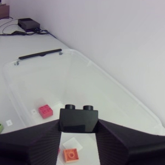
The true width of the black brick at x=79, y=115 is 1.9 cm.
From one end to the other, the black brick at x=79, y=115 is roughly 3.1 cm.
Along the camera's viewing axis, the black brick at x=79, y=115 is 9.9 cm out.
